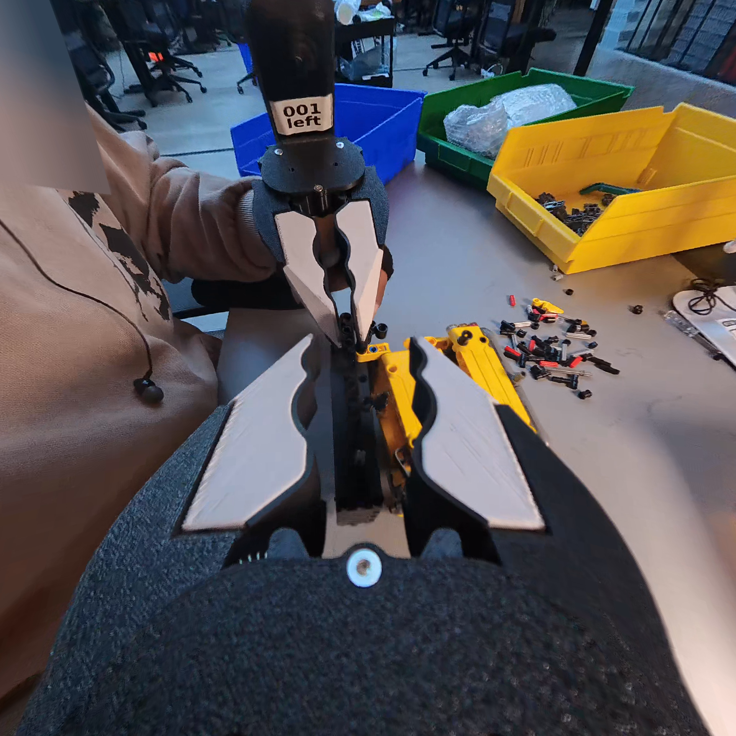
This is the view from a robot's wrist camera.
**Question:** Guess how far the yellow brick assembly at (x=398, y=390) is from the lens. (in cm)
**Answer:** 18.3 centimeters

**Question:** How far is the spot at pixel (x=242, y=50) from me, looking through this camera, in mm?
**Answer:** 3311 millimeters

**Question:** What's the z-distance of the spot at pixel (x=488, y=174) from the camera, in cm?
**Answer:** 49.2 centimeters

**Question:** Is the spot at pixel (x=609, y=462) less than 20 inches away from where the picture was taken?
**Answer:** Yes

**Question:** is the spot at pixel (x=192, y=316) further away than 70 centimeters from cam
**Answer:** No

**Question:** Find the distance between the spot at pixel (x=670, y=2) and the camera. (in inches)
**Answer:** 142.4 inches

